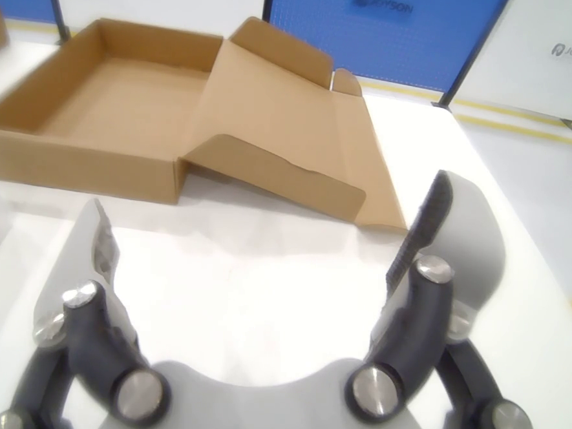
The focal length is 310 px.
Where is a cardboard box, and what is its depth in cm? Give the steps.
Location: (129, 104)
Opposite edges: (16, 88), (372, 129)
Apparent span = √((372 − 16)² + (129 − 88)²) = 358 px
Physical span ≈ 48.9 cm
Distance from the camera = focal length × physical span ÷ apparent span = 310 × 48.9 ÷ 358 = 42.3 cm
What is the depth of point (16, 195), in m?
0.322
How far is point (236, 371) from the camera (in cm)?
24.1
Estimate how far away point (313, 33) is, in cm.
219.9
